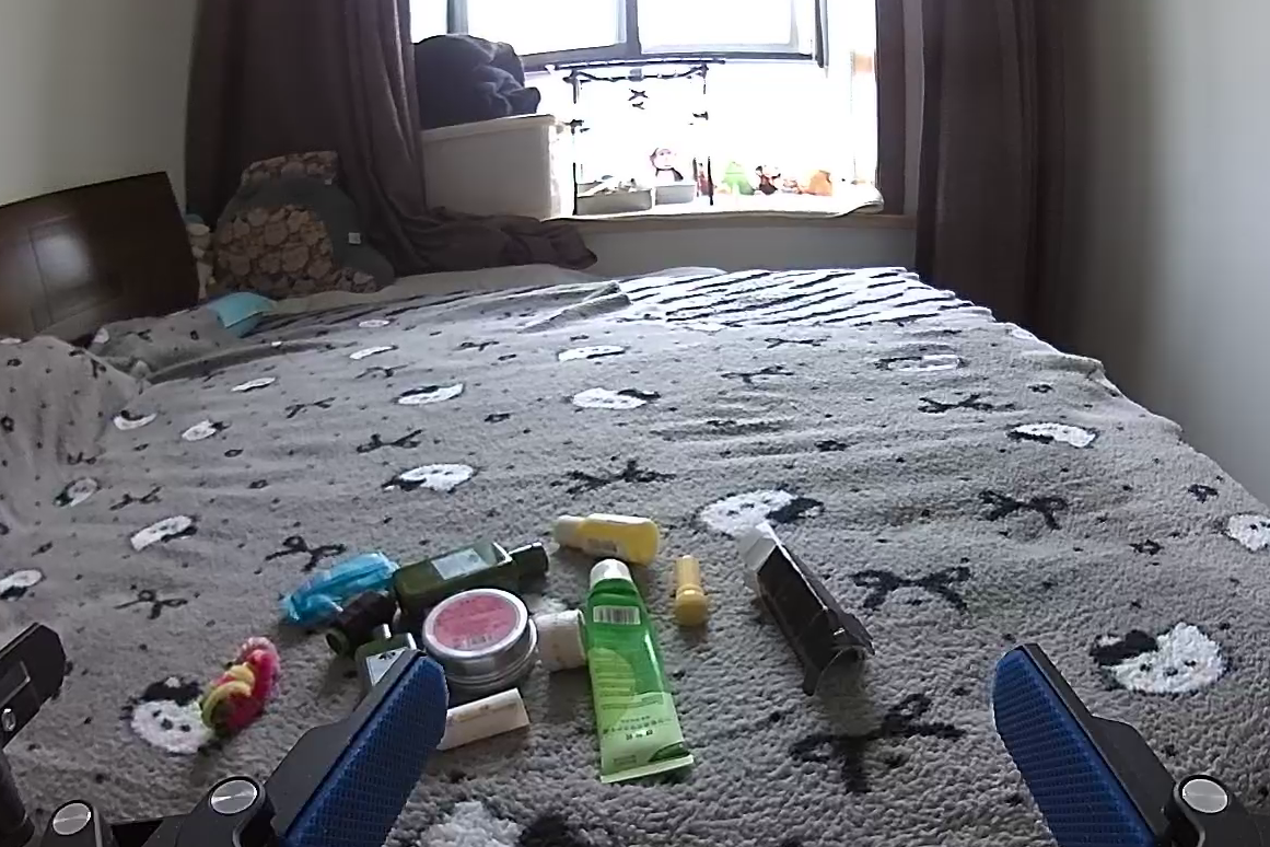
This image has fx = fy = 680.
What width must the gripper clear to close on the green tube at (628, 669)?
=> 4 centimeters
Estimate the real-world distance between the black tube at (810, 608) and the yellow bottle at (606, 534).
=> 17 centimeters
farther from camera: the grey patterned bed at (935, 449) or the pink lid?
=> the grey patterned bed
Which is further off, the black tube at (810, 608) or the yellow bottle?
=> the yellow bottle
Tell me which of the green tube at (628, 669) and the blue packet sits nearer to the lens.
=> the green tube
